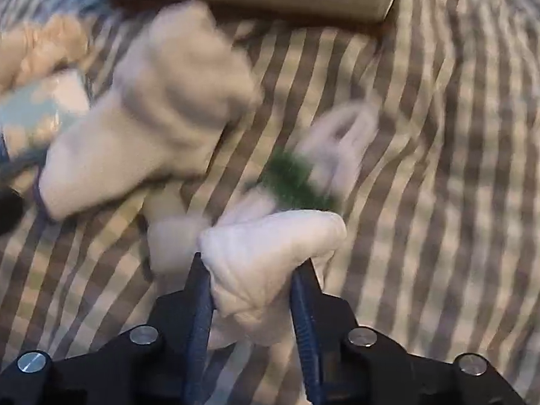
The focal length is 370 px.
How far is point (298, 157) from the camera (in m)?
0.167
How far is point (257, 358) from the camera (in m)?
0.144
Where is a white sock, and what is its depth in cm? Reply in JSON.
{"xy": [180, 84], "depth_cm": 16.1}
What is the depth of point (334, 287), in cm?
15.9
